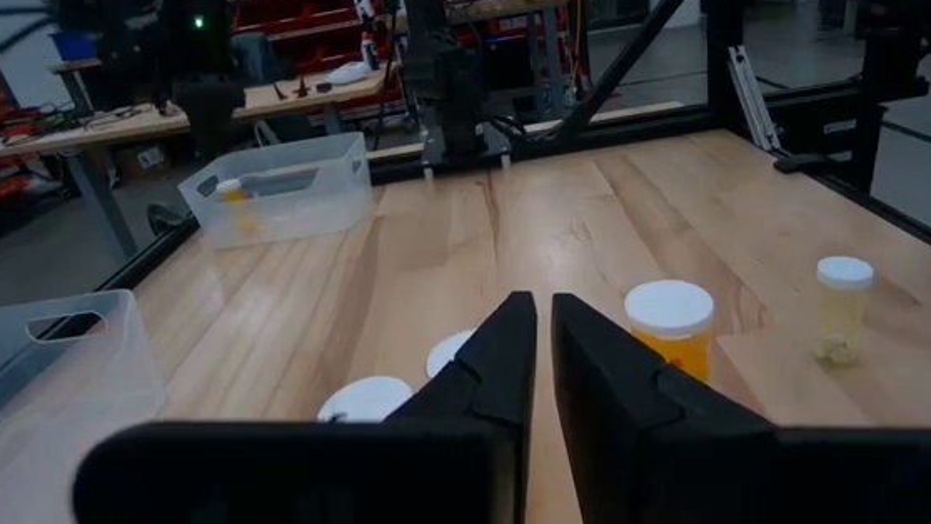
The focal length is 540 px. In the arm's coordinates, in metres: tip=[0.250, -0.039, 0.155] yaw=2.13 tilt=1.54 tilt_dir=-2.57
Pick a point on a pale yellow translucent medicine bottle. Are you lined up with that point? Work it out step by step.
Pale yellow translucent medicine bottle: at (843, 274)
Spot straight below the gripper: below the image
Error right in the image ≈ 0.167 m
Error up in the image ≈ 0.174 m
Image right, in the arm's axes = (cos(yaw), sin(yaw)) = (cos(2.13), sin(2.13)) = (-0.531, 0.848)
Image up, in the arm's axes = (-sin(yaw), cos(yaw)) = (-0.848, -0.531)
Move = error right × image right + error up × image up = 0.167 × (-0.531, 0.848) + 0.174 × (-0.848, -0.531) = (-0.236, 0.049) m
New position = tip + move = (0.250, -0.039) + (-0.236, 0.049) = (0.014, 0.010) m
Length of the move = √((-0.236)² + 0.049²) = 0.241 m
Lined up (within 0.02 m)? 0.241 ≥ 0.02, so no
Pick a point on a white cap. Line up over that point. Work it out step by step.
White cap: at (669, 306)
Spot straight below the gripper: below the image
Error right in the image ≈ 0.066 m
Error up in the image ≈ 0.158 m
Image right, in the arm's axes = (cos(yaw), sin(yaw)) = (cos(2.13), sin(2.13)) = (-0.531, 0.848)
Image up, in the arm's axes = (-sin(yaw), cos(yaw)) = (-0.848, -0.531)
Move = error right × image right + error up × image up = 0.066 × (-0.531, 0.848) + 0.158 × (-0.848, -0.531) = (-0.169, -0.028) m
New position = tip + move = (0.250, -0.039) + (-0.169, -0.028) = (0.081, -0.067) m
Length of the move = √((-0.169)² + (-0.028)²) = 0.171 m
Lined up before moving (within 0.02 m)? 0.171 ≥ 0.02, so no
